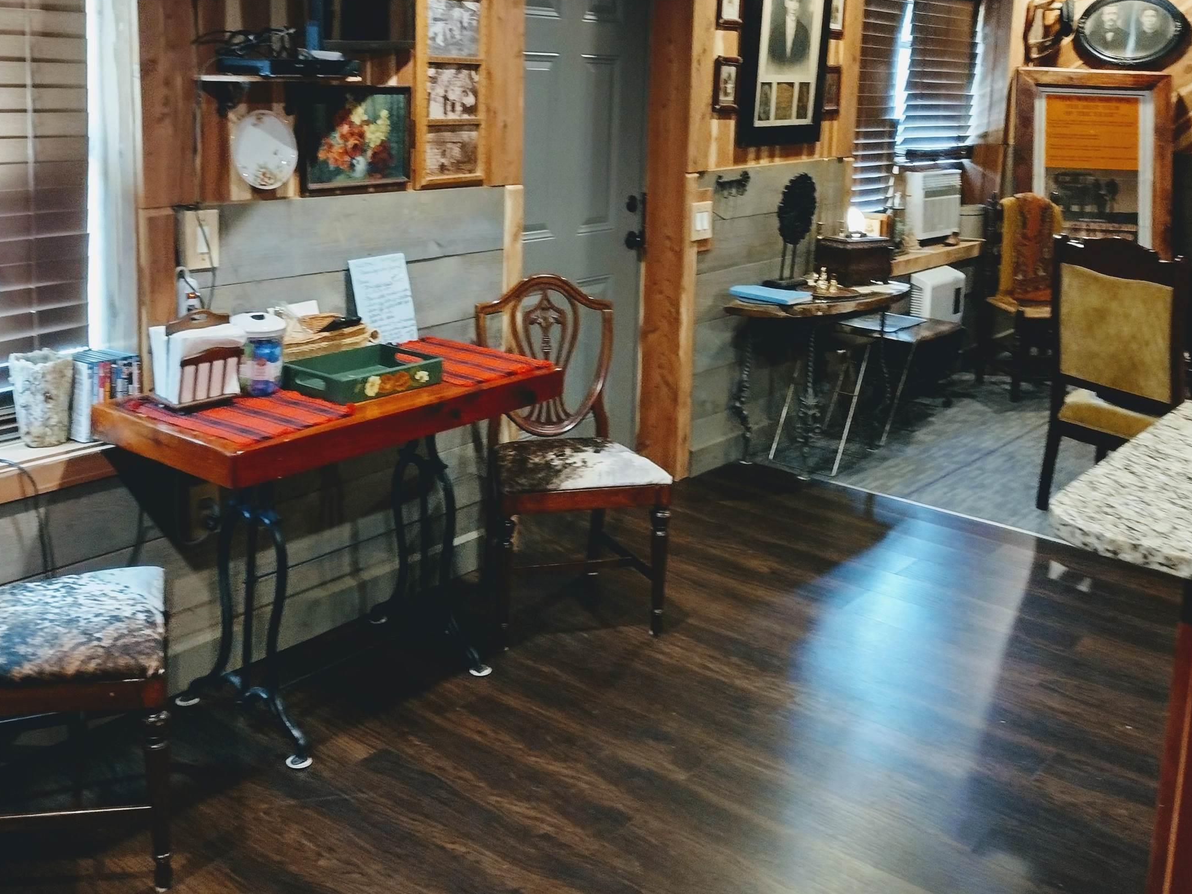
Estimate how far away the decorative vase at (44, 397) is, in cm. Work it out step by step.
Opposite edges: (38, 350), (50, 446)
Physical size ~ 22.2 cm
Size in pixels = sqrt((50 - 38)**2 + (446 - 350)**2) = 97 px
Focal length ~ 1310 px
Depth = focal length * physical size / size in pixels = 1310 * 22.2 / 97 = 299.8 cm
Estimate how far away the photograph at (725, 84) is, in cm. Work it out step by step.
Opposite edges: (728, 56), (724, 113)
Physical size ~ 21.1 cm
Size in pixels = sqrt((728 - 724)**2 + (113 - 56)**2) = 57 px
Depth = focal length * physical size / size in pixels = 1310 * 21.1 / 57 = 484.9 cm
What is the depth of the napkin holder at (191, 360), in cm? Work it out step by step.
Opposite edges: (150, 352), (242, 352)
Physical size ~ 21.5 cm
Size in pixels = 242 - 150 = 92 px
Depth = focal length * physical size / size in pixels = 1310 * 21.5 / 92 = 306.1 cm
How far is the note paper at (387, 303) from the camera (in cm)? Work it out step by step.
Opposite edges: (376, 255), (389, 342)
Physical size ~ 24.3 cm
Size in pixels = sqrt((389 - 376)**2 + (342 - 255)**2) = 88 px
Depth = focal length * physical size / size in pixels = 1310 * 24.3 / 88 = 361.7 cm
